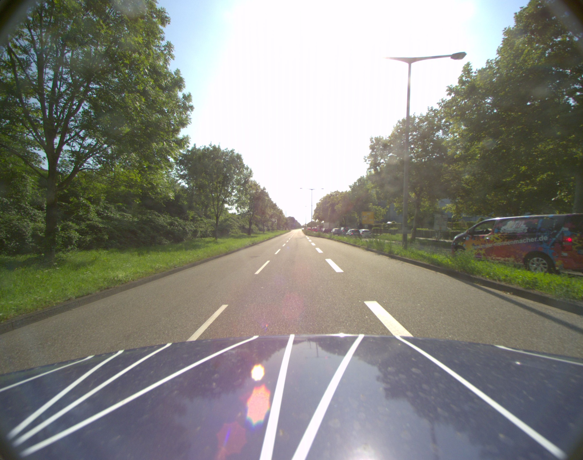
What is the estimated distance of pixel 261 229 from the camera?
58.6 metres

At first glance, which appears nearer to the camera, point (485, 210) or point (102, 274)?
point (102, 274)

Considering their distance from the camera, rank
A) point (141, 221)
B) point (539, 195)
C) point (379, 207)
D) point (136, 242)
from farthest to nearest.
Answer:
point (379, 207)
point (539, 195)
point (141, 221)
point (136, 242)

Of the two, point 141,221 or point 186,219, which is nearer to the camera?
point 141,221

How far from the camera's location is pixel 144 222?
52.6ft

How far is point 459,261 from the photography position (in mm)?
6672

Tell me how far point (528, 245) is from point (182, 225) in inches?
932

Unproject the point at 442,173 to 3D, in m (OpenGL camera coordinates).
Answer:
(17.36, 6.81, -23.72)

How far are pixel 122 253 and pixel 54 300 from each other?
788 centimetres

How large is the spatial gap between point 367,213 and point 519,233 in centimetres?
3824

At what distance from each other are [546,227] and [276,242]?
2098 cm

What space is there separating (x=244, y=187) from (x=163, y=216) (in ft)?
29.6

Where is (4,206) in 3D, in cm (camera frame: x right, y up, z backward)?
(-1317, 120, -937)

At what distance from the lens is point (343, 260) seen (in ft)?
33.6

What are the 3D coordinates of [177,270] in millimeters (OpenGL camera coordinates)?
(-4558, -1498, -8089)

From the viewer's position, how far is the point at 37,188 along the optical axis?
1234cm

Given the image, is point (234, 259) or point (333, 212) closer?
point (234, 259)

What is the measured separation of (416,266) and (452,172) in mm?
19840

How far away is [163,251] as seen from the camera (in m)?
12.3

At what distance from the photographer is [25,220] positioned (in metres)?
8.56

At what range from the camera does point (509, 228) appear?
8.27m

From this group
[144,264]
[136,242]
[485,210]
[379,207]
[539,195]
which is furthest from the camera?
[379,207]

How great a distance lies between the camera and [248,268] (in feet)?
29.1
